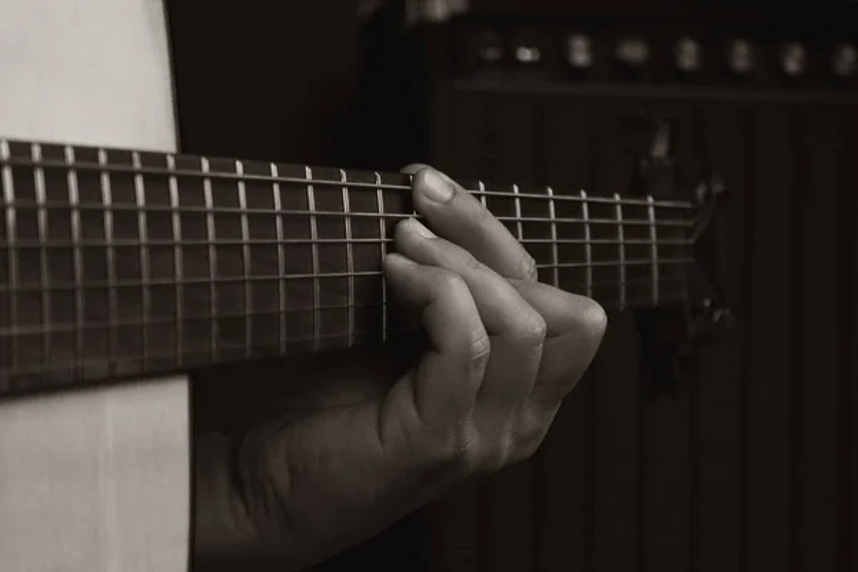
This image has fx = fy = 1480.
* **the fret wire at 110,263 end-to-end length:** 5.2 centimetres.
